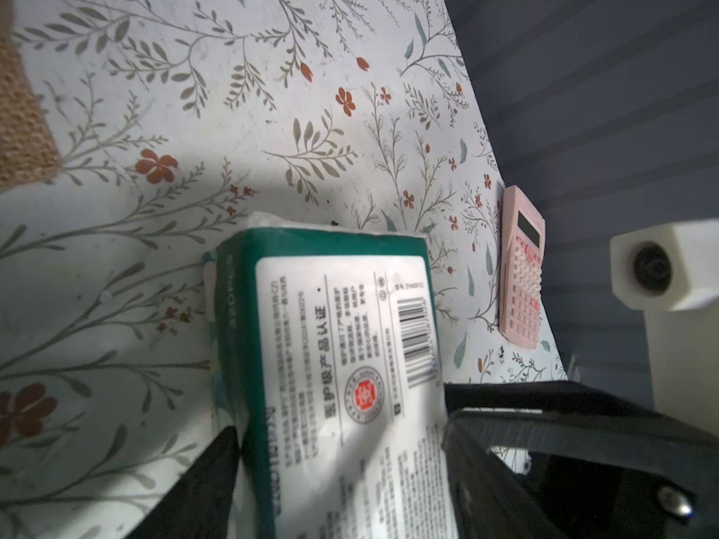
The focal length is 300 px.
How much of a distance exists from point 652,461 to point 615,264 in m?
0.08

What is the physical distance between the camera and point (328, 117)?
18.9 cm

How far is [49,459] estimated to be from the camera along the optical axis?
8.9 centimetres

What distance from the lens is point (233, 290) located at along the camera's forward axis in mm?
87

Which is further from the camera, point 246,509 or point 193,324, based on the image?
point 193,324

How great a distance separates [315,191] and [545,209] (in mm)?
334

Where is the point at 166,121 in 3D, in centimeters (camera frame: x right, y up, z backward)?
(-8.3, 5.9, -12.4)

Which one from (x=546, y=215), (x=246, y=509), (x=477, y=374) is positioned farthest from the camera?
(x=546, y=215)

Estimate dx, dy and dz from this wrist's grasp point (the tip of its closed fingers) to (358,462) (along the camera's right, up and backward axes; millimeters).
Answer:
(5, -6, 1)

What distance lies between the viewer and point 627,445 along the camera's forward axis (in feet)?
0.33

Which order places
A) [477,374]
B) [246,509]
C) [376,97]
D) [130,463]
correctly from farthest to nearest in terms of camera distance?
[477,374]
[376,97]
[130,463]
[246,509]

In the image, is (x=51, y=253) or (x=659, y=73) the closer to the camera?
(x=51, y=253)

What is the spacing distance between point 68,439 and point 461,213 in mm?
290

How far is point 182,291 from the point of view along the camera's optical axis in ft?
0.40

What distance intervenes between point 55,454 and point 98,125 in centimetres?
10.7

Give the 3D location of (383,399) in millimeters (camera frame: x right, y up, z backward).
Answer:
(8, -42, -105)

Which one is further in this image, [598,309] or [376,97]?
[598,309]

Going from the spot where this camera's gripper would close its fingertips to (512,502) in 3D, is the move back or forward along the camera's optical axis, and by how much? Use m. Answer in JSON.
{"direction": "back", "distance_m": 0.028}

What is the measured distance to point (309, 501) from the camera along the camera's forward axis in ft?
0.27

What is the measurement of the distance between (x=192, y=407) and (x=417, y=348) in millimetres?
93

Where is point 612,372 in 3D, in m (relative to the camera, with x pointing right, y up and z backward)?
(0.337, -0.129, -0.427)

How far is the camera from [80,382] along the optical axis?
0.10 metres

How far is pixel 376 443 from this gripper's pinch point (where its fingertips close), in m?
0.01

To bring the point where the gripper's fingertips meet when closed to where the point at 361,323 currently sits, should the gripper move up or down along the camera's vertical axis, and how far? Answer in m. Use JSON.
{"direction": "up", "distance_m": 0.033}

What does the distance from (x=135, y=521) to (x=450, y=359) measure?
20.9cm

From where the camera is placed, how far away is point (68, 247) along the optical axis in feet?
0.32

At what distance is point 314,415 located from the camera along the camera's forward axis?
3.43 inches
